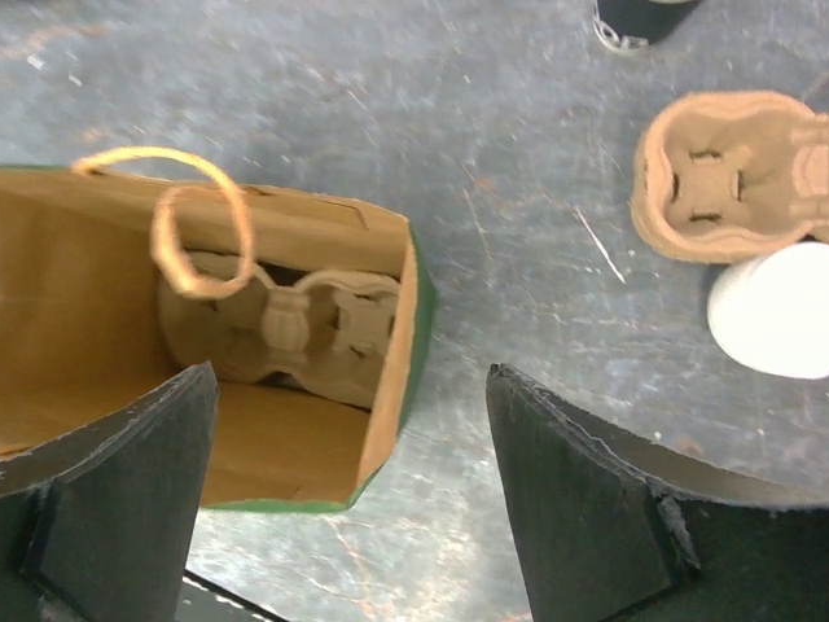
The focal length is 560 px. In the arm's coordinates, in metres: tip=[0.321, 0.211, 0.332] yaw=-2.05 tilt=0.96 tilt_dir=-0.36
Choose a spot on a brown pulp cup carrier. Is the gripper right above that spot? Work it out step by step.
Brown pulp cup carrier: at (764, 174)
Going straight down, the gripper lands at: (420, 357)
Offset right in the image ≈ 0.237 m
Offset up in the image ≈ 0.124 m
Image right, in the arm's axes = (cos(yaw), sin(yaw)) = (cos(-2.05), sin(-2.05)) = (-0.461, -0.887)
Image up, in the arm's axes = (-sin(yaw), cos(yaw)) = (0.887, -0.461)
Move = offset right × image right + offset up × image up = 0.237 × (-0.461, -0.887) + 0.124 × (0.887, -0.461) = (0.001, -0.267) m
New position = tip + move = (0.321, 0.211) + (0.001, -0.267) = (0.322, -0.056) m
Length of the move = √(0.001² + (-0.267)²) = 0.267 m
Lined up (within 0.02 m)? 0.267 ≥ 0.02, so no
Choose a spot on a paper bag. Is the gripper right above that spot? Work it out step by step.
Paper bag: at (25, 363)
Going straight down, the gripper lands at: (420, 357)
Offset right in the image ≈ -0.212 m
Offset up in the image ≈ -0.001 m
Image right, in the arm's axes = (cos(yaw), sin(yaw)) = (cos(-2.05), sin(-2.05)) = (-0.461, -0.887)
Image up, in the arm's axes = (-sin(yaw), cos(yaw)) = (0.887, -0.461)
Move = offset right × image right + offset up × image up = -0.212 × (-0.461, -0.887) + (-0.001) × (0.887, -0.461) = (0.097, 0.189) m
New position = tip + move = (0.321, 0.211) + (0.097, 0.189) = (0.418, 0.400) m
Length of the move = √(0.097² + 0.189²) = 0.212 m
Lined up (within 0.02 m)? 0.212 ≥ 0.02, so no
